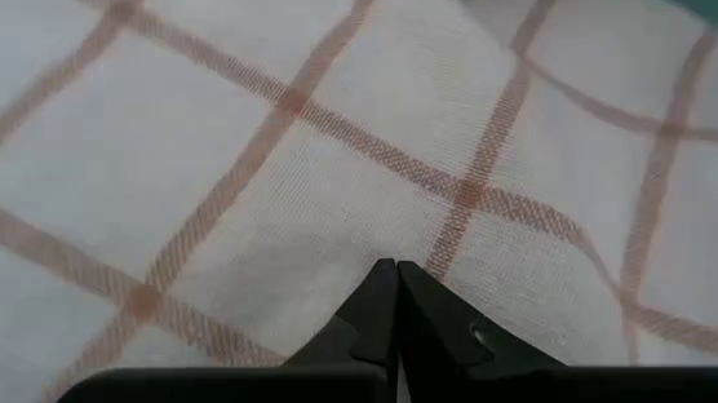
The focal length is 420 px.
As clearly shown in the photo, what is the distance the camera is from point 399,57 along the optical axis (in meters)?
0.14

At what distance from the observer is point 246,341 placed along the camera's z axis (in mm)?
106

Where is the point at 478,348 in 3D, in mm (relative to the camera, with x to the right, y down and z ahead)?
(18, 22, 63)

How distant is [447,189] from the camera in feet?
0.42

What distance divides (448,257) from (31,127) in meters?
0.12

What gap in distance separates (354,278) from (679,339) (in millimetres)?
104

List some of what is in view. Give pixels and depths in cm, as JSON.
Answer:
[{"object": "towel", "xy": [324, 142], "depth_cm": 12.8}]

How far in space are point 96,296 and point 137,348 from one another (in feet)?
0.06

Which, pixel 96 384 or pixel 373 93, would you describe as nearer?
pixel 96 384

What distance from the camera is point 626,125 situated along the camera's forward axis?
0.516ft

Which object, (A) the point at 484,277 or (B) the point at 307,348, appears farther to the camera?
(A) the point at 484,277

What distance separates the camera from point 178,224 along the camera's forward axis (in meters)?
0.12

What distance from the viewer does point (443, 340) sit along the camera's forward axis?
0.07 metres

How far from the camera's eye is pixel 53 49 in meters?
0.12

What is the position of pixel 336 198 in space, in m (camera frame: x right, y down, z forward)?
(-0.007, -0.001, 0.122)

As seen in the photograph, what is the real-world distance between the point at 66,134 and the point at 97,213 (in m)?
0.03

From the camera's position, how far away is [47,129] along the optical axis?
0.12 m

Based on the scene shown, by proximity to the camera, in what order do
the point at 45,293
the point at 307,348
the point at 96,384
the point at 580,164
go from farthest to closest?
the point at 580,164 > the point at 45,293 > the point at 307,348 > the point at 96,384
